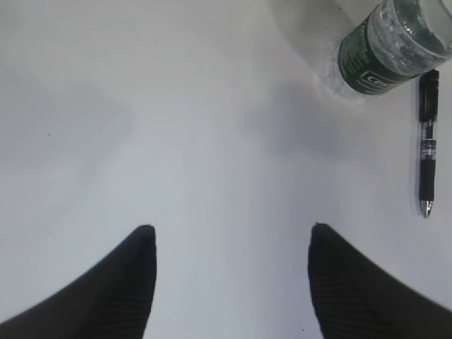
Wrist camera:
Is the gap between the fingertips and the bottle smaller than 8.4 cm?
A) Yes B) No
B) No
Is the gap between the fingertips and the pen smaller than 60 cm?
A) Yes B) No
A) Yes
